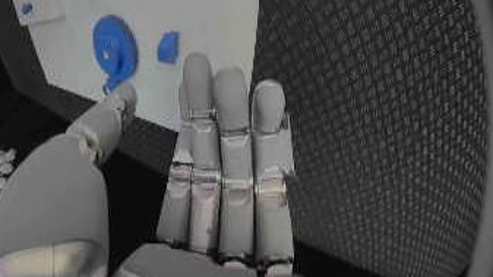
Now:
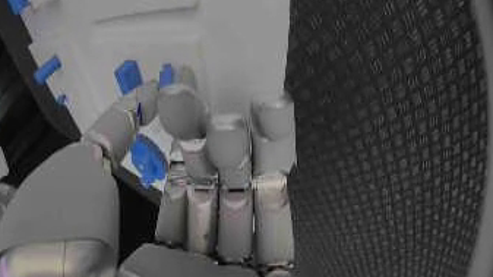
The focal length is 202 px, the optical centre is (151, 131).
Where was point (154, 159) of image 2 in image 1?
[120, 35]
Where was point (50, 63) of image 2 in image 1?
out of view
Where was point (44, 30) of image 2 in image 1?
out of view
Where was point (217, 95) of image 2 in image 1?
out of view
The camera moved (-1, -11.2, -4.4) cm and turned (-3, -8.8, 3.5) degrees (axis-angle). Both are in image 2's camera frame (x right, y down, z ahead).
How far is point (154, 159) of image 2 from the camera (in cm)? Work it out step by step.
Match in image 1: (120, 35)
Lens distortion: too large to triangulate
Depth ≈ 23.6 cm
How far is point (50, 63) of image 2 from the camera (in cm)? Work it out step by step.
Match in image 1: out of view, so can't triangulate
Depth ≈ 24.1 cm
